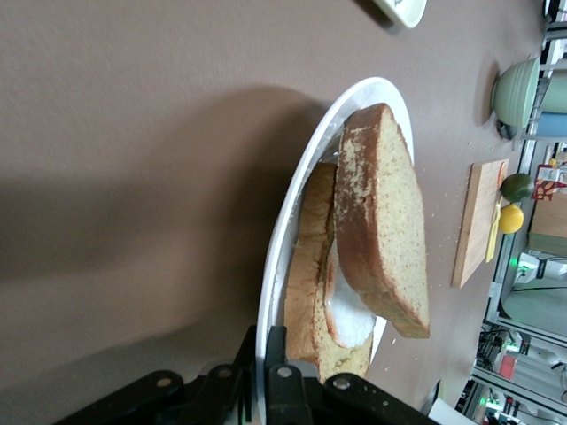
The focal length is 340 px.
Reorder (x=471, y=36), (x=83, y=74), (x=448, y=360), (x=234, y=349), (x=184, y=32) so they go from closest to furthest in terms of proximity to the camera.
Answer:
(x=83, y=74)
(x=184, y=32)
(x=234, y=349)
(x=471, y=36)
(x=448, y=360)

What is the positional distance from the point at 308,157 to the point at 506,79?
653 mm

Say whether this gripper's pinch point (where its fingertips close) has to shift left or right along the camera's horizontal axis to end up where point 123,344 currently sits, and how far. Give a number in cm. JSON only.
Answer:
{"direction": "left", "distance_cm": 5.7}

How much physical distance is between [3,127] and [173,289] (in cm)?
8.7

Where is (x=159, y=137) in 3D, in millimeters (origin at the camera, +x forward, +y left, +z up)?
(137, 51, 32)

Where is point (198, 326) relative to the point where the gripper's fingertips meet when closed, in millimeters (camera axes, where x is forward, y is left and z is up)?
(6, 34, 8)

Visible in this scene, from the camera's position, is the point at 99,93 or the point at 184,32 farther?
the point at 184,32

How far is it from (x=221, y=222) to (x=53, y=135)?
8.0 cm

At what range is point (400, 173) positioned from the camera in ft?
0.561

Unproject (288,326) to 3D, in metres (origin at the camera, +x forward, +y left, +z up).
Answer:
(0.159, -0.001, -0.051)

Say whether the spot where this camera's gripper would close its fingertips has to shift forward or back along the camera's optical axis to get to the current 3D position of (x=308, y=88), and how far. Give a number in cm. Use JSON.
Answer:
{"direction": "forward", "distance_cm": 4.1}

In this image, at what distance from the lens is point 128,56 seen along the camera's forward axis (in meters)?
0.122

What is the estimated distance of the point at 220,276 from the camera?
0.175 metres

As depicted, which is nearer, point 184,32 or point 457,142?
point 184,32

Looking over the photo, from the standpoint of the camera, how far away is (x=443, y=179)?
474 millimetres

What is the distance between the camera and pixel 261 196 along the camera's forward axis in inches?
7.47

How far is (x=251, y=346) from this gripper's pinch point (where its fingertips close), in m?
0.026

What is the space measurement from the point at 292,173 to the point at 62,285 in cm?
13.1

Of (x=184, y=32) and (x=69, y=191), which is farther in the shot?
(x=184, y=32)

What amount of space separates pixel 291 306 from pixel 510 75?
66.9 centimetres

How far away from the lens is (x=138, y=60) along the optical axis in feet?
0.410

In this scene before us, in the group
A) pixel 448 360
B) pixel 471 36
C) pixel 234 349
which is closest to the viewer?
pixel 234 349

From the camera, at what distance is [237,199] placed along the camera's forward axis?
176mm

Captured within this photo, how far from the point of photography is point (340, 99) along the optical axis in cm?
15.7

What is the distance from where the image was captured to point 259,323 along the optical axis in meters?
0.131

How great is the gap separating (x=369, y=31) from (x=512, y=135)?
718 mm

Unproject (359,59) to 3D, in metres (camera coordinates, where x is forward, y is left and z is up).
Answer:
(0.244, -0.052, 0.112)
